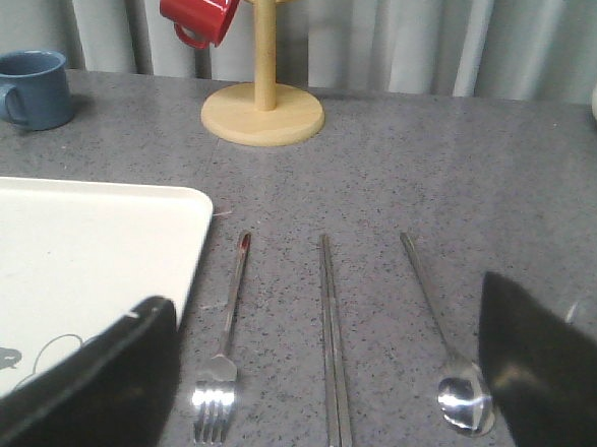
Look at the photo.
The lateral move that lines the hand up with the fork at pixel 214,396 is 7.1 centimeters to the left.
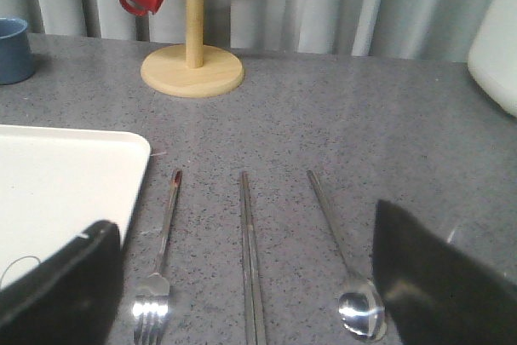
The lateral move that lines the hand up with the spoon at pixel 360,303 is 8.8 centimeters to the right.
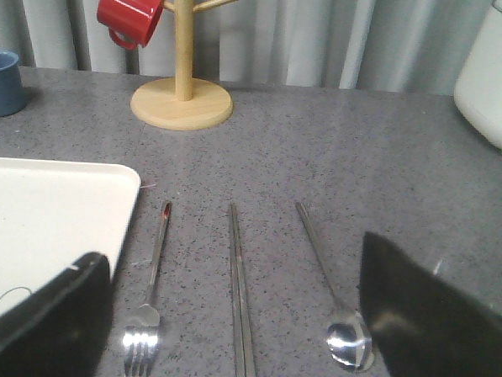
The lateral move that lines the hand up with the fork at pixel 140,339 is 7.1 centimeters to the left.
